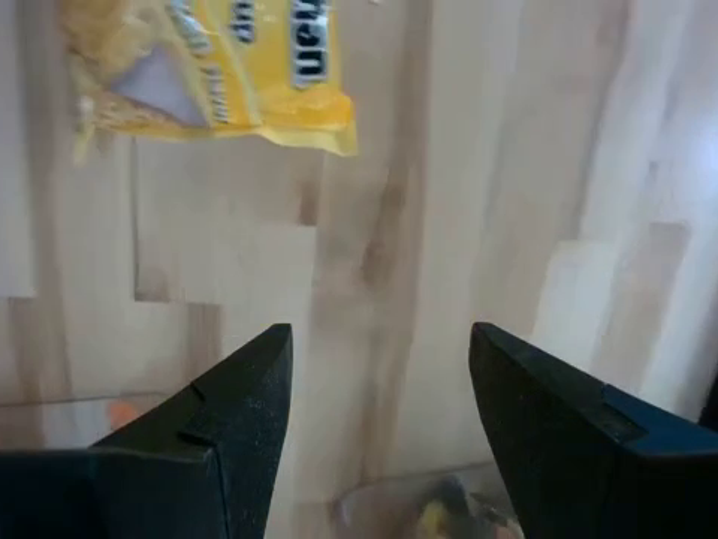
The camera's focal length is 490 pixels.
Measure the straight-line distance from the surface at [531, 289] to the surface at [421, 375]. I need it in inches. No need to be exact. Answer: 3 inches
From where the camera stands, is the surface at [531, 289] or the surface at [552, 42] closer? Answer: the surface at [552, 42]
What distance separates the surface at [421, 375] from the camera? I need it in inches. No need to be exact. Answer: 11 inches
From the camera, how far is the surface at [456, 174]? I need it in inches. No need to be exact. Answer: 10 inches
